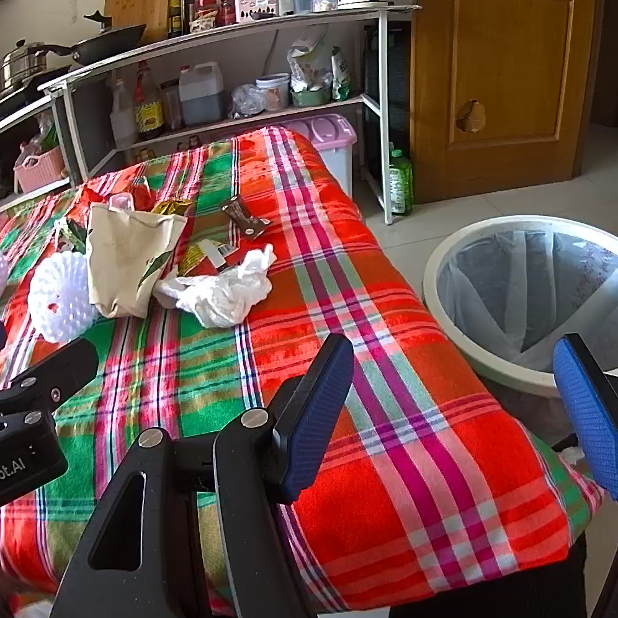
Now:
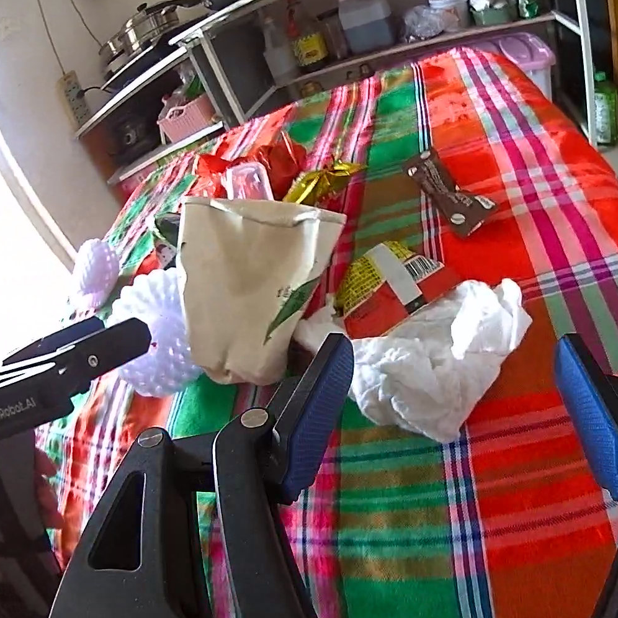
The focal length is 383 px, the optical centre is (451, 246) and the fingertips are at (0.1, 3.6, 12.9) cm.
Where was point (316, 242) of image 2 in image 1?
[170, 233]
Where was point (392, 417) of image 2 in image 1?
[208, 312]
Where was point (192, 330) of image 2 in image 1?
[93, 283]
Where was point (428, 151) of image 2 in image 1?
[236, 196]
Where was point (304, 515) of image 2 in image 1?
[158, 384]
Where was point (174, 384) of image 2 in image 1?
[72, 329]
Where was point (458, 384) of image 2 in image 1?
[241, 294]
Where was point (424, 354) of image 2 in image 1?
[224, 279]
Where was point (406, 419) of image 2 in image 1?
[214, 310]
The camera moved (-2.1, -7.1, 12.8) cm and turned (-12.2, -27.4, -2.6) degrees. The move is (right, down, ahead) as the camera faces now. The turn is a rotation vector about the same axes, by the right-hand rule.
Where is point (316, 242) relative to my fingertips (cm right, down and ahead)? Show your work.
Match in image 1: (170, 233)
Lens distortion: large, but it has little effect on this depth
Without the rotation = (170, 233) rotated by (12.2, 27.4, 2.6) degrees = (390, 151)
Parallax in y = 151 - 242 = -91 px
Pixels from centre = 151 - 246 = -95 px
Depth = (focal length * move down - pixels from centre * move ahead) / parallax = (383 * (-7.1) - (-95) * 12.8) / (-91) = (-2719.3 - (-1216)) / (-91) = -1503.3 / (-91) = 16.5 cm
Right of the camera: about -6.1 cm
Down from the camera: about -0.1 cm
Offset = (right, down, depth) - fingertips = (-6.1, -0.1, 16.5) - (0.1, 3.6, 12.9) = (-6.2, -3.7, 3.6) cm
Between the fingers? no
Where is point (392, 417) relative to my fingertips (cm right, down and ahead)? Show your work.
Match in image 1: (208, 312)
Lens distortion: large, but it has little effect on this depth
Without the rotation = (208, 312) rotated by (12.2, 27.4, 2.6) degrees = (419, 219)
Parallax in y = 219 - 417 = -198 px
Pixels from centre = 219 - 246 = -27 px
Depth = (focal length * move down - pixels from centre * move ahead) / parallax = (383 * (-7.1) - (-27) * 12.8) / (-198) = (-2719.3 - (-345.6)) / (-198) = -2373.7 / (-198) = 12.0 cm
Right of the camera: about -2.0 cm
Down from the camera: about 5.8 cm
Offset = (right, down, depth) - fingertips = (-2.0, 5.8, 12.0) - (0.1, 3.6, 12.9) = (-2.1, 2.2, -0.9) cm
Between the fingers? no
